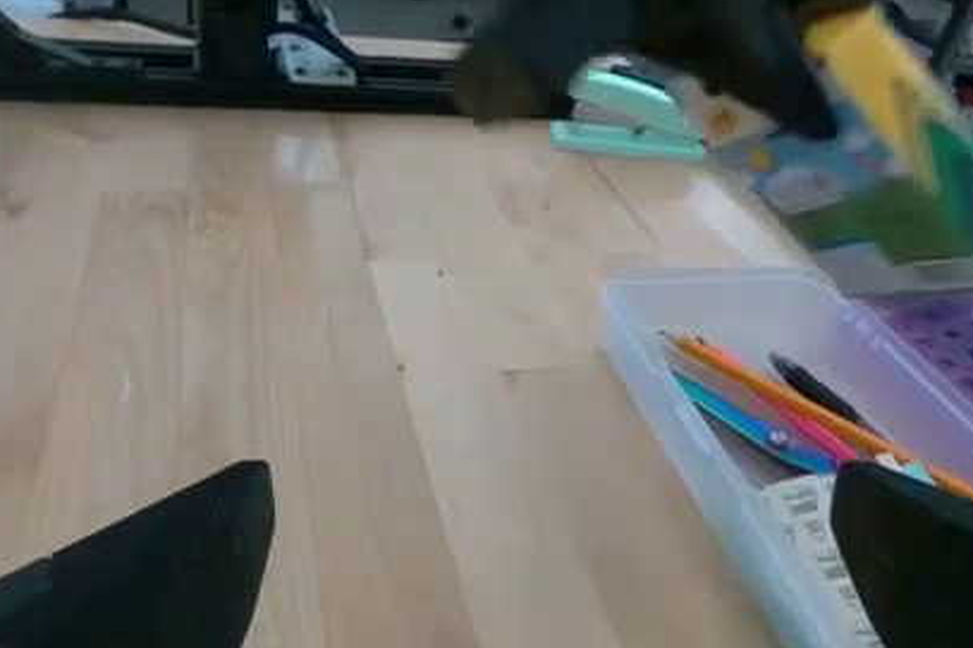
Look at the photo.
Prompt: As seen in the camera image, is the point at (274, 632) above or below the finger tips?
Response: below

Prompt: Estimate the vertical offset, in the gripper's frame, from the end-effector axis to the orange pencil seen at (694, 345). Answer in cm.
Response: 7.1 down

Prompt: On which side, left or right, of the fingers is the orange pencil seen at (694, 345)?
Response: right

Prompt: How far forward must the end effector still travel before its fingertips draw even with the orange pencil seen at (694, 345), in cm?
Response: 25.8

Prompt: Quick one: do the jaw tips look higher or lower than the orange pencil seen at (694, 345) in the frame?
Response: lower

